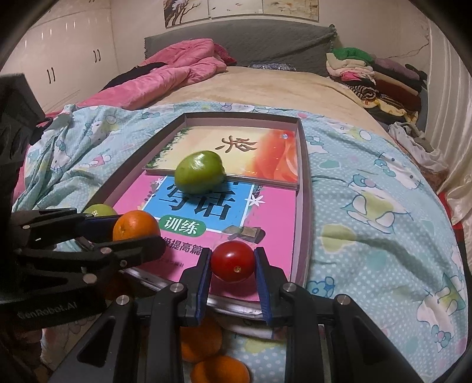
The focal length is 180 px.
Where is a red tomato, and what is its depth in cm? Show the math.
Pixel: (232, 261)
Edge pixels: (210, 261), (255, 261)
Size in pixels = 255 - 210 = 45 px
Actual size ~ 2.7 cm
Depth = focal length * actual size / size in pixels = 180 * 2.7 / 45 = 10.8 cm
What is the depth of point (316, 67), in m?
1.243
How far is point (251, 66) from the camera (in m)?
1.333
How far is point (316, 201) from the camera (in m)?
0.178
